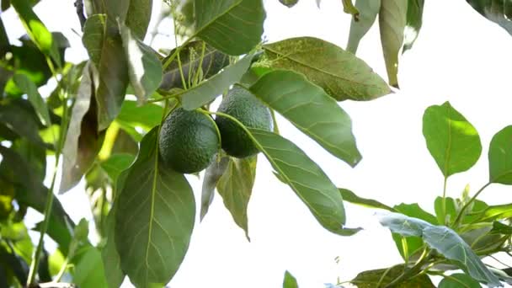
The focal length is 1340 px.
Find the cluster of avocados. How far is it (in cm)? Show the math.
Pixel: (202, 133)
Edges: (160, 154), (268, 109)
Apparent size = √((268 − 160)² + (154 − 109)²) = 117 px
True size ≈ 13.5 cm
Distance from the camera = focal length × true size / apparent size = 1340 × 13.5 / 117 = 154.6 cm
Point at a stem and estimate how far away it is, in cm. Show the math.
Pixel: (468, 204)
Edges: (453, 226), (488, 182)
Apparent size = √((488 − 453)² + (226 − 182)²) = 56 px
True size ≈ 7.6 cm
Distance from the camera = focal length × true size / apparent size = 1340 × 7.6 / 56 = 181.9 cm
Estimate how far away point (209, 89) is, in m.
1.37
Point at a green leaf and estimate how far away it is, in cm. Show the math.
Pixel: (81, 135)
Edges: (69, 189), (89, 64)
Apparent size = √((89 − 69)² + (189 − 64)²) = 127 px
True size ≈ 12.8 cm
Distance from the camera = focal length × true size / apparent size = 1340 × 12.8 / 127 = 135.1 cm
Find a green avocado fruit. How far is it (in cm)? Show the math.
Pixel: (244, 115)
Edges: (237, 157), (245, 89)
Apparent size = √((245 − 237)² + (157 − 89)²) = 68 px
True size ≈ 8.0 cm
Distance from the camera = focal length × true size / apparent size = 1340 × 8.0 / 68 = 157.6 cm
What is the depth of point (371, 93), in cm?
158.1
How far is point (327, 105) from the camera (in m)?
1.44
